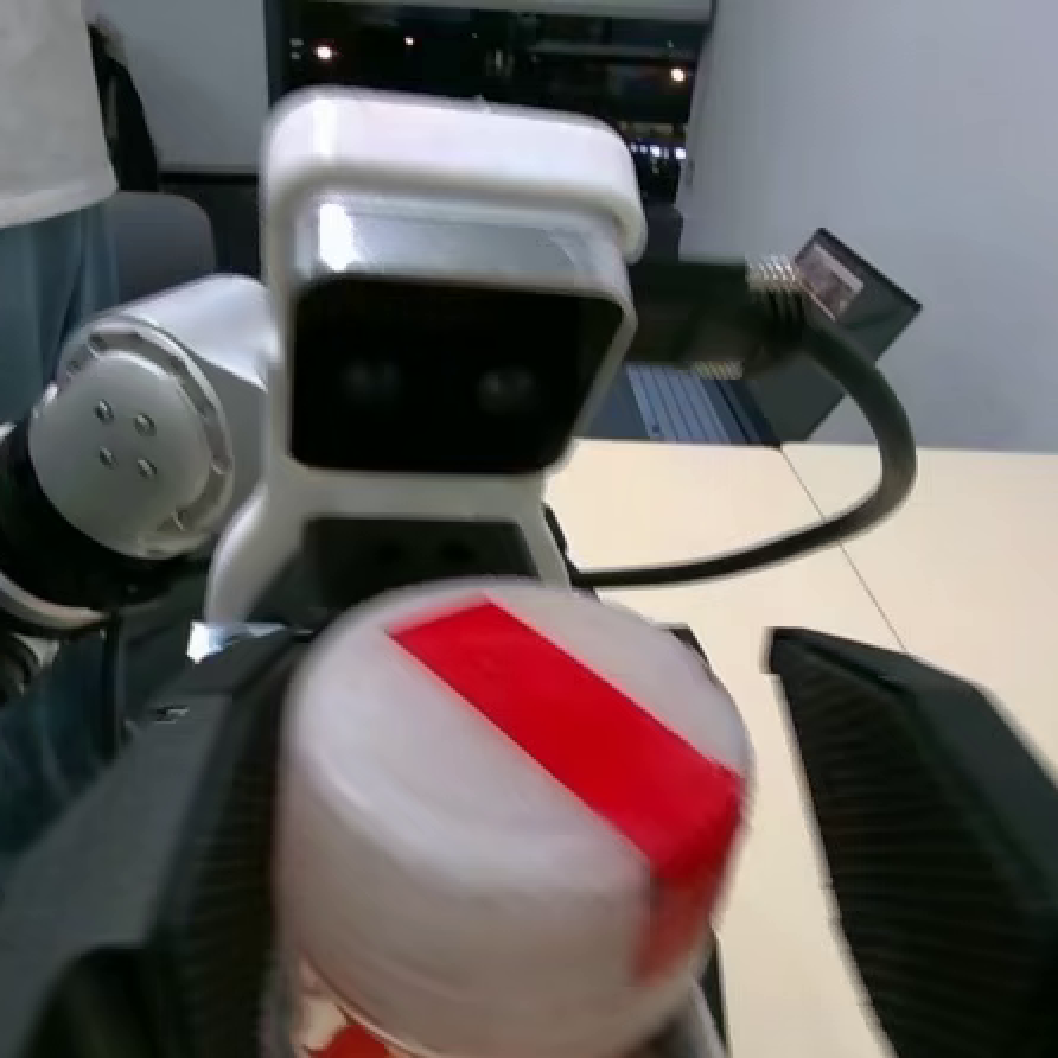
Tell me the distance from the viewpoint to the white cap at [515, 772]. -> Roughly 8 cm.
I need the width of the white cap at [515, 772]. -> Roughly 4 cm.
